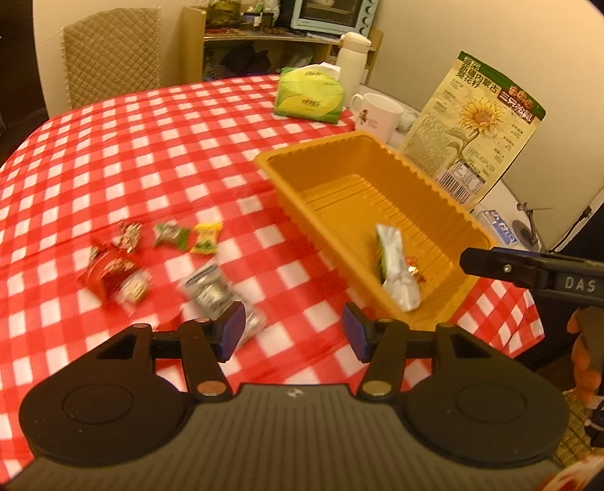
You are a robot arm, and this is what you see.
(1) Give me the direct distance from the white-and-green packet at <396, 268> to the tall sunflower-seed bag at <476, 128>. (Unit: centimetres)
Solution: 31.0 centimetres
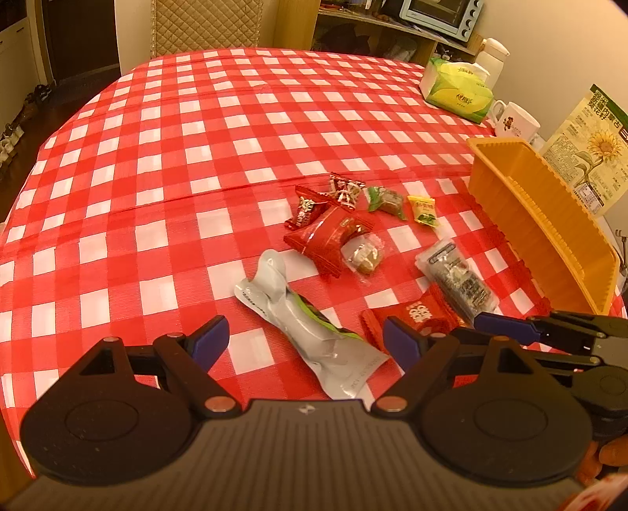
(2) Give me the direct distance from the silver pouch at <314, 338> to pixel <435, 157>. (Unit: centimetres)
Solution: 32.1 centimetres
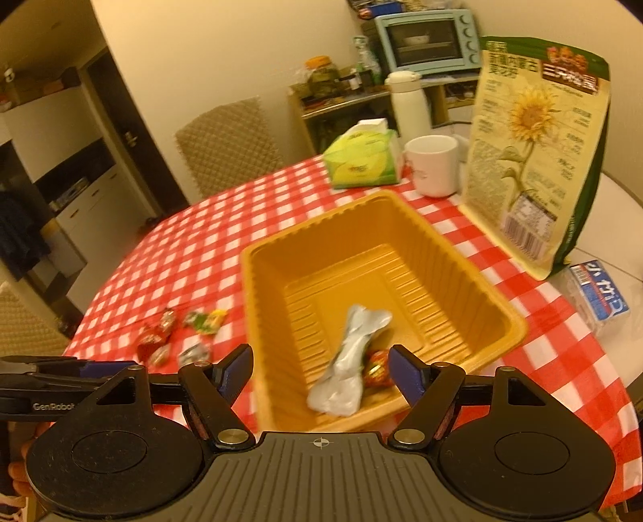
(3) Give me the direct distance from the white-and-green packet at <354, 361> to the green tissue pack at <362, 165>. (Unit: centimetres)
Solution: 37.1 centimetres
